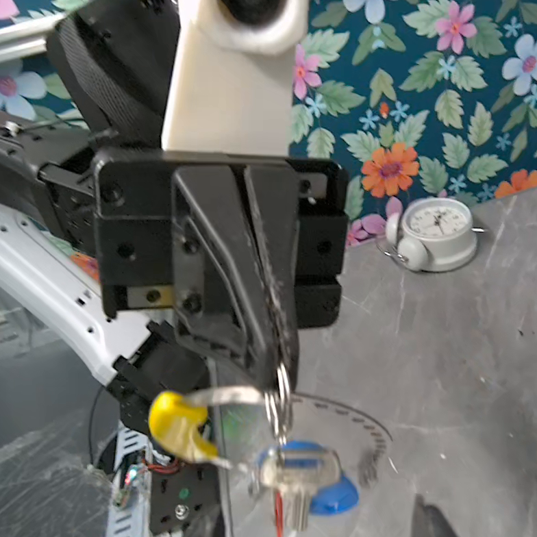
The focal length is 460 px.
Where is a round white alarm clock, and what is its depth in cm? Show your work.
Pixel: (433, 232)
Edges: (385, 234), (476, 234)
Apparent span = 476 − 385 = 91 px
Physical span ≈ 13.2 cm
Depth = focal length × physical span ÷ apparent span = 460 × 13.2 ÷ 91 = 66.7 cm
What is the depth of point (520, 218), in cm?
74.8
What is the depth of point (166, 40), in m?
0.225
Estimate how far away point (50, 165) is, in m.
0.286
